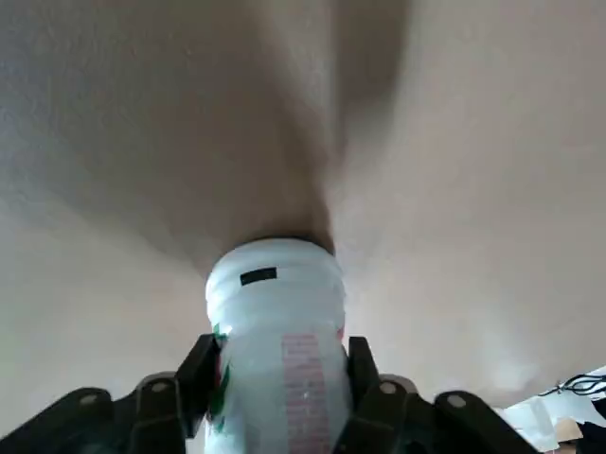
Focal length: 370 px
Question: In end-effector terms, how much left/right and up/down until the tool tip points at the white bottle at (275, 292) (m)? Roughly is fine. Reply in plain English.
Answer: Move 0.00 m left and 0.03 m up to align with the white bottle.

